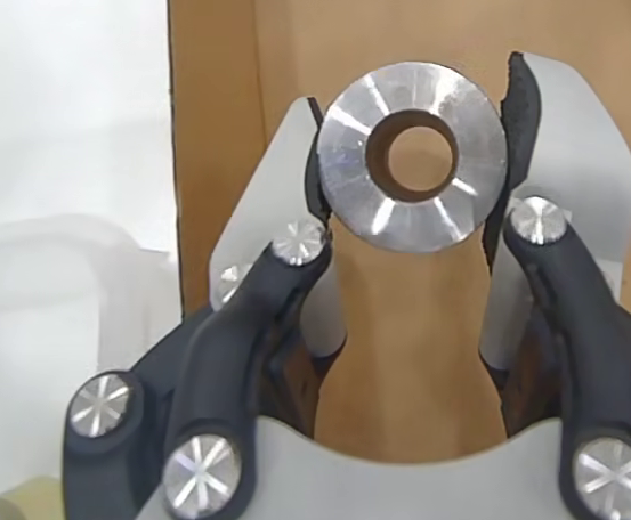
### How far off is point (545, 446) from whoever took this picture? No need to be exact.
65 mm.

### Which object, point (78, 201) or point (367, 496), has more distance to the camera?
Point (78, 201).

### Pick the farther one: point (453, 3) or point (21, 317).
Point (21, 317).

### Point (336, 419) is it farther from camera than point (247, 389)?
Yes.

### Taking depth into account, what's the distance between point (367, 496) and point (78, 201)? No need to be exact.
209 mm.

